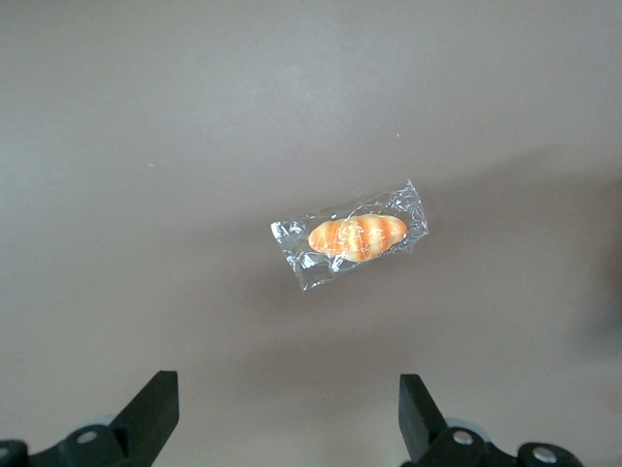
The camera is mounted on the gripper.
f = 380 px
Question: For this photo, is the spot at pixel [122, 365] or the spot at pixel [207, 43] closer to the camera?
Answer: spot at pixel [207, 43]

Question: depth of the spot at pixel [350, 416]
I need it in cm.
Answer: 62.2

Question: distance from camera to the spot at pixel [186, 53]? I need it in cm.
Answer: 46.5

Question: At what distance from the camera does the spot at pixel [392, 148] appear? I need it in cm.
Answer: 50.1

Question: Estimate depth: the spot at pixel [357, 223]. I need it in cm.
Answer: 50.9

Question: How far back from the lens is the spot at pixel [444, 67]? I need it in cm.
Answer: 47.4

Question: Distance of the spot at pixel [392, 148] relative to the spot at pixel [357, 223]? I need it in cm.
Answer: 11.0

